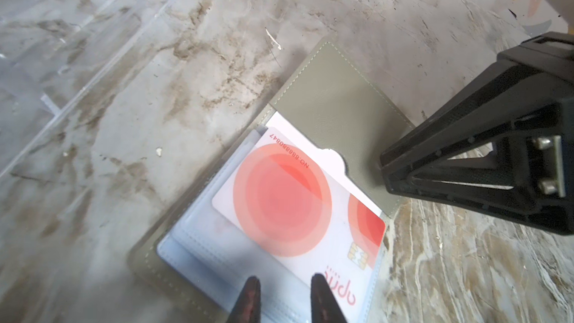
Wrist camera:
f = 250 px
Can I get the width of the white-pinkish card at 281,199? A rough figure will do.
2 inches.
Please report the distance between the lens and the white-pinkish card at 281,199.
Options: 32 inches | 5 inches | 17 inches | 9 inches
5 inches
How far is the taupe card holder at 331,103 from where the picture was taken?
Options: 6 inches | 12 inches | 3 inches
6 inches
